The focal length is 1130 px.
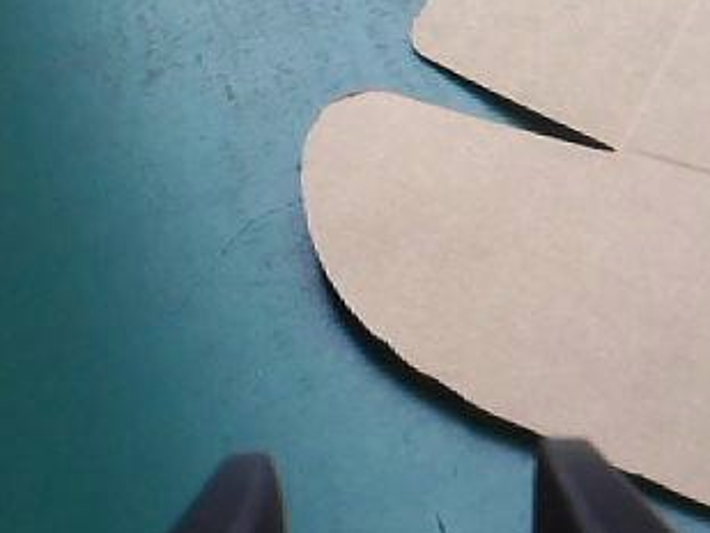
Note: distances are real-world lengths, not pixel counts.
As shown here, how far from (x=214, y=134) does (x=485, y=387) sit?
143 mm

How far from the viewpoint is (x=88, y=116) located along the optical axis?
16.14 inches

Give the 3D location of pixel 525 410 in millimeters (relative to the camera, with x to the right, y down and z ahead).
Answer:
(46, 39, 304)

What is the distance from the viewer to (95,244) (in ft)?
1.203

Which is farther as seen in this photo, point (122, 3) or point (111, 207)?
point (122, 3)

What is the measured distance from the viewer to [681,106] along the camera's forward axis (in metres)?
0.373

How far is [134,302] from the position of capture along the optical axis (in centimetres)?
34.8

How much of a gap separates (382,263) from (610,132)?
3.55 inches

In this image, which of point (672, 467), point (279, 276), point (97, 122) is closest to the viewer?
point (672, 467)

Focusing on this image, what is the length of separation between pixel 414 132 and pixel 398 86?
2.6cm

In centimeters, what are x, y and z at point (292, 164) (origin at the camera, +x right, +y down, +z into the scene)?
(-2.1, -3.4, 38.0)

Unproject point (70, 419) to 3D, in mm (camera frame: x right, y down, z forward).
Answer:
(-80, 43, 323)

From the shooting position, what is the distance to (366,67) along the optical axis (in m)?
0.408

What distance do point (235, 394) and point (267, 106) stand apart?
0.122 metres

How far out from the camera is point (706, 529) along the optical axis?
0.911ft

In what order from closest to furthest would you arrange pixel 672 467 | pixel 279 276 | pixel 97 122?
pixel 672 467
pixel 279 276
pixel 97 122

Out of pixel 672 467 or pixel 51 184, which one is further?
pixel 51 184

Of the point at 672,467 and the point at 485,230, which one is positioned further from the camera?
the point at 485,230

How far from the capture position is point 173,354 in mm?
333

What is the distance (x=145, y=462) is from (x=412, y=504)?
74 millimetres

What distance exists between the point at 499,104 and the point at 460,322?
0.096 m

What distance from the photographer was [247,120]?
0.397 metres

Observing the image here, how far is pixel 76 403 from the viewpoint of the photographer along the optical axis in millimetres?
326
